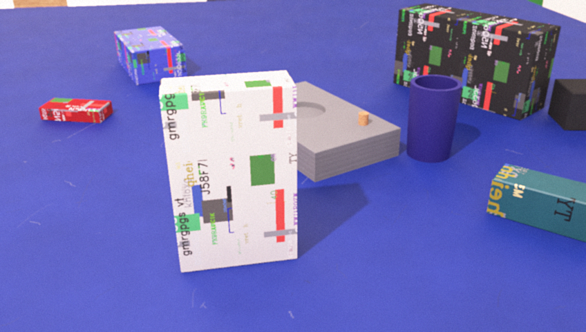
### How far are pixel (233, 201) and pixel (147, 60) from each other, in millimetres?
325 millimeters

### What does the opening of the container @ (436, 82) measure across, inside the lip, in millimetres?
30 millimeters

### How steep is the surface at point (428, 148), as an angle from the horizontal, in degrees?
87°

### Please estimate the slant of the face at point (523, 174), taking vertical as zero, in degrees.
90°

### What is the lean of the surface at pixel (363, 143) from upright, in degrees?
1°

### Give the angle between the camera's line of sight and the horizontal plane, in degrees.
27°

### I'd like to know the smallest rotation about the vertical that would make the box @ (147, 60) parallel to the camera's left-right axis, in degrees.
64°

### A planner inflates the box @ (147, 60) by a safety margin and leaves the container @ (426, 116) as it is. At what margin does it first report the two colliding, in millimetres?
263 millimeters

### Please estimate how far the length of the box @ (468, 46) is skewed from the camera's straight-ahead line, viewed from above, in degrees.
42°

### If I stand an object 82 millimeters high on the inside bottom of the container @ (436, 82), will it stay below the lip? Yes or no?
no

